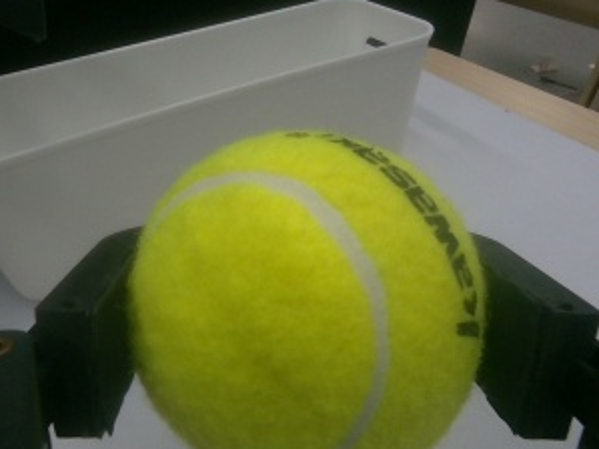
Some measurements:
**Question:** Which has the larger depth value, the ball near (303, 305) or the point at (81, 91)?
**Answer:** point at (81, 91)

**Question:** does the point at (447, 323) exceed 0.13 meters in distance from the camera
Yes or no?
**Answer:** no

